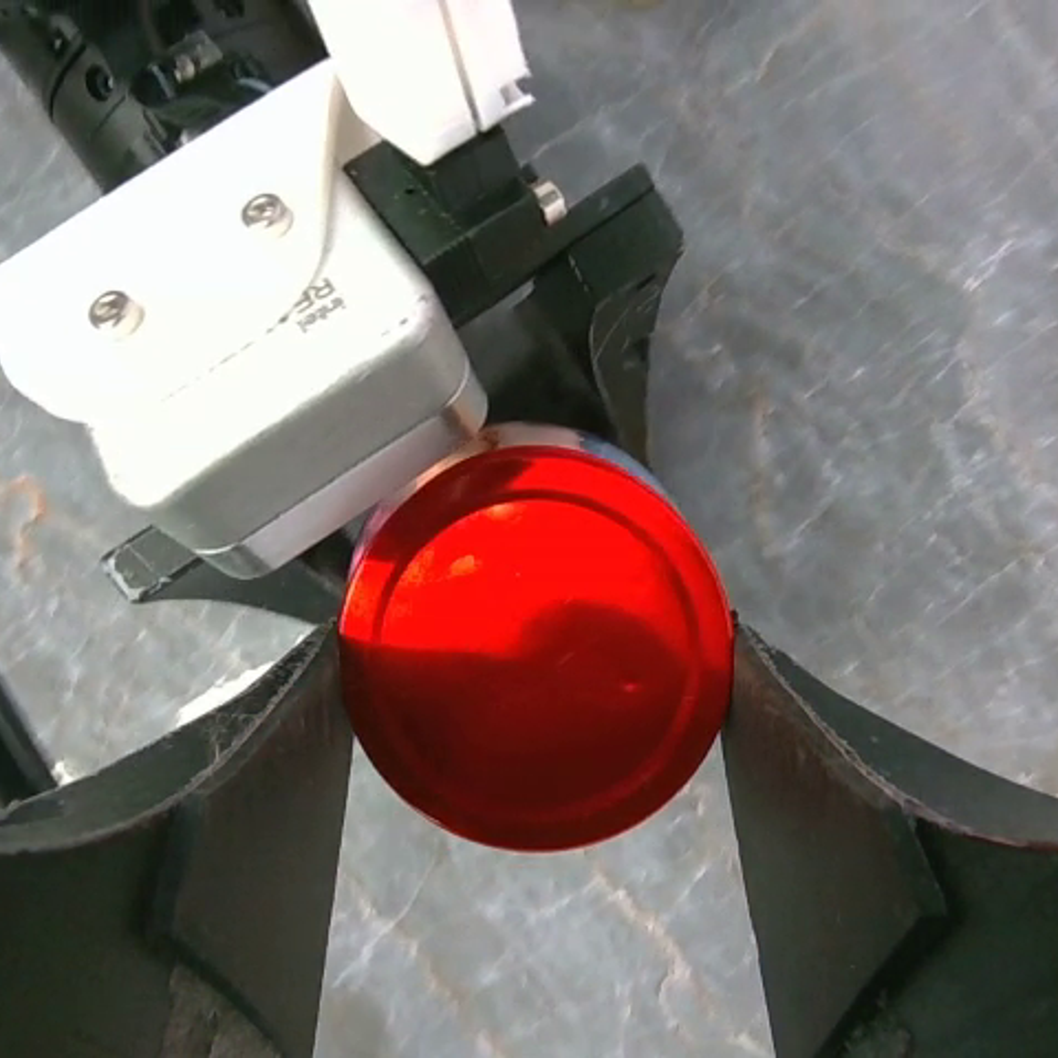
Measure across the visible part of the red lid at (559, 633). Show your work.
Actual span ≈ 6.2 cm
Edges: (371, 759), (698, 541)
Span in the image = √((698 − 371)² + (759 − 541)²) = 393 px
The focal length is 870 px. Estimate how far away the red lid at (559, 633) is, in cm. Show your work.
Depth = focal length × actual span / span in the image = 870 × 6.2 / 393 = 13.7 cm
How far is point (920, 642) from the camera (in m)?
0.273
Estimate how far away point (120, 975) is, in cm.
6.3
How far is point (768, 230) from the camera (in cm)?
25.4
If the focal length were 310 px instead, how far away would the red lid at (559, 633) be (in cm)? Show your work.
Depth = focal length × actual span / span in the image = 310 × 6.2 / 393 = 4.9 cm
